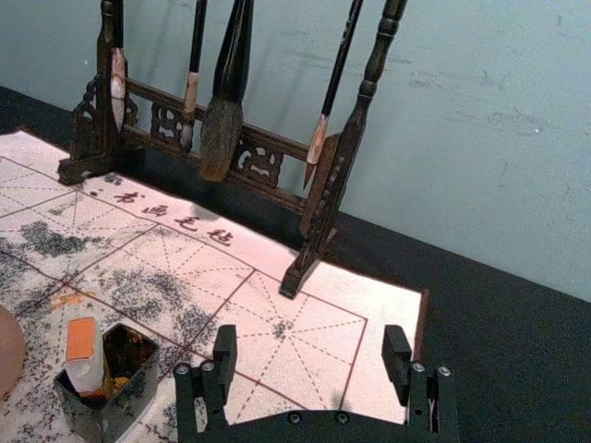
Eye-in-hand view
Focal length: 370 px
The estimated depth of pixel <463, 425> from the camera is 22.9 cm.
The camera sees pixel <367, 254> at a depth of 37.7 cm.
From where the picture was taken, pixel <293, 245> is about 35.8 cm away.
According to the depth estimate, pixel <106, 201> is 35.0 cm from the camera.
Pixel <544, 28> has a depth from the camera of 31.9 cm.
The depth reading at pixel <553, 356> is 30.1 cm.
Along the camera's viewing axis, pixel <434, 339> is 28.9 cm out.
